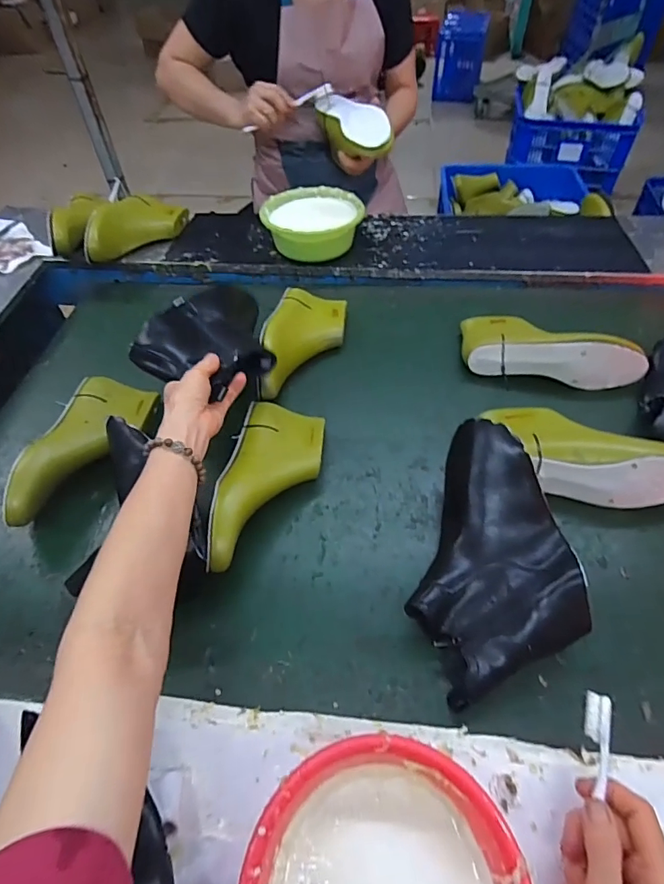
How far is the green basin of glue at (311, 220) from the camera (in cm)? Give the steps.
Edges: (258, 215), (365, 215)
True span: about 20.8 cm
Apparent span = 365 - 258 = 107 px
Focal length: about 480 px
Distance from the camera = focal length * true span / apparent span = 480 * 20.8 / 107 = 93.3 cm
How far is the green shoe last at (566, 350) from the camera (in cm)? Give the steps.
Edges: (460, 341), (649, 367)
True span: about 29.3 cm
Apparent span = sqrt((649 - 460)^2 + (367 - 341)^2) = 191 px
Distance from the camera = focal length * true span / apparent span = 480 * 29.3 / 191 = 73.6 cm
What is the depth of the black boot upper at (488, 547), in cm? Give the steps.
Edges: (458, 425), (564, 649)
True span: about 27.0 cm
Apparent span = sqrt((564 - 458)^2 + (649 - 425)^2) = 248 px
Distance from the camera = focal length * true span / apparent span = 480 * 27.0 / 248 = 52.3 cm
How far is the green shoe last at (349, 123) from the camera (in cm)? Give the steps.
Edges: (317, 116), (393, 136)
True span: about 14.7 cm
Apparent span = sqrt((393 - 317)^2 + (136 - 116)^2) = 79 px
Distance from the camera = focal length * true span / apparent span = 480 * 14.7 / 79 = 89.3 cm
